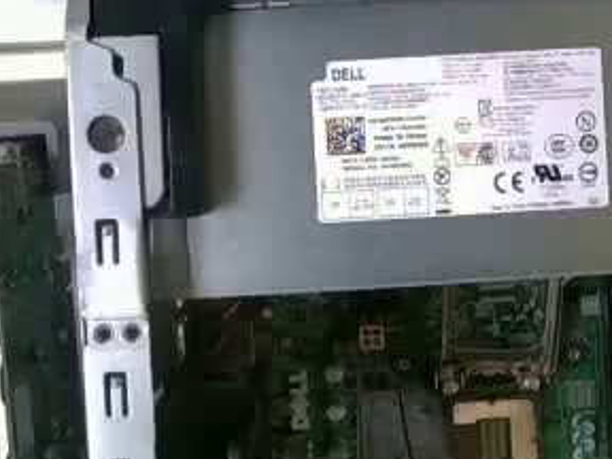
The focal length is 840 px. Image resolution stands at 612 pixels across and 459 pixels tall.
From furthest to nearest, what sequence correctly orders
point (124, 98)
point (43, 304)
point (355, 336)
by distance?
1. point (355, 336)
2. point (43, 304)
3. point (124, 98)

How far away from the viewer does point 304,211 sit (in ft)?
0.73

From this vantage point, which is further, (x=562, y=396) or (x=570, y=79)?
(x=562, y=396)

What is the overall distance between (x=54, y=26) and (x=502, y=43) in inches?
9.13

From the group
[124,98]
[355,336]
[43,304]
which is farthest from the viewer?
[355,336]

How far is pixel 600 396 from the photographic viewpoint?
1.213ft

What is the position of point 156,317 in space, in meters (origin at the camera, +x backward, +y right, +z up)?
(-0.219, -0.038, -0.022)

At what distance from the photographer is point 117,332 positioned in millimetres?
212

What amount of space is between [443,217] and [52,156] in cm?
18.5

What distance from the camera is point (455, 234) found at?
223 mm

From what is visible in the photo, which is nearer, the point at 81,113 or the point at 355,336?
the point at 81,113

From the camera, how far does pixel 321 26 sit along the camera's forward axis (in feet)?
0.72

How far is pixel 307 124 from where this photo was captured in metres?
0.22

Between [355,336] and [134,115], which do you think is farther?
[355,336]

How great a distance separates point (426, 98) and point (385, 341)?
171 millimetres

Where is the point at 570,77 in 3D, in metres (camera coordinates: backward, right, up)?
(-0.218, 0.070, 0.040)

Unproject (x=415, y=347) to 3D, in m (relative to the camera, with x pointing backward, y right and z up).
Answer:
(-0.369, 0.048, -0.051)

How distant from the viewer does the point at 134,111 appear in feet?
0.68

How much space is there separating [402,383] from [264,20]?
0.20 m

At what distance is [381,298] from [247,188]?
0.15m

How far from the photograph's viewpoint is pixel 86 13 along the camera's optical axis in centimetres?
20.7

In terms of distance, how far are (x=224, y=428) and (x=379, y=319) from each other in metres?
0.14

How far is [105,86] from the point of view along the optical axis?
207 mm
